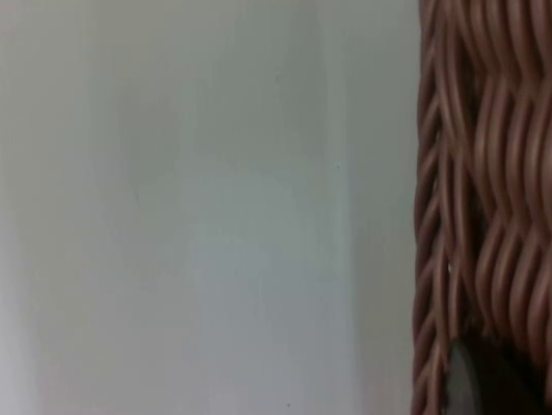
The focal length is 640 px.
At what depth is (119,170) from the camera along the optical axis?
0.19 m

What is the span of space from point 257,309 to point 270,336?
0.01m

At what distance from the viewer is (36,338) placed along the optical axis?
194 mm

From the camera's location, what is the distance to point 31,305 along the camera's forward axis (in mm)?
192

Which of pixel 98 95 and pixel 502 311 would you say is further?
pixel 98 95

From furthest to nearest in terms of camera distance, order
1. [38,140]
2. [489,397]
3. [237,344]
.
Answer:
[237,344] → [38,140] → [489,397]

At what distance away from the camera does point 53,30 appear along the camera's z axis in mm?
177

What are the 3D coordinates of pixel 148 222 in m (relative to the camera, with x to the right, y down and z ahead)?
(-0.040, 0.005, 0.198)

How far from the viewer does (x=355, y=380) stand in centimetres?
24.4

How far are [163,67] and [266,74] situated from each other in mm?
34

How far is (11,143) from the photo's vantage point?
0.588ft

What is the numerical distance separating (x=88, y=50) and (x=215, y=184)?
2.18 inches

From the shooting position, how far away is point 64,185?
7.34 inches

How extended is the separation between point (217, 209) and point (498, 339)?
0.329 ft

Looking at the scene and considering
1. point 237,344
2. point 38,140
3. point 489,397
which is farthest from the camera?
point 237,344

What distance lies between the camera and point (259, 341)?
222 mm

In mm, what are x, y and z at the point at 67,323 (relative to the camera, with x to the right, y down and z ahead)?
(-64, 36, 197)

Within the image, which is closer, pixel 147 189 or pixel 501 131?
pixel 501 131

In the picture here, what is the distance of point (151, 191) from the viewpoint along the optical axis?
197 mm

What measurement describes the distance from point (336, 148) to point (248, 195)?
1.40 inches

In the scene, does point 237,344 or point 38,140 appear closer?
point 38,140

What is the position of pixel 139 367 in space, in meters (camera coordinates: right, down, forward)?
(-0.045, 0.052, 0.209)

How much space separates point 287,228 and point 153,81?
0.217 ft
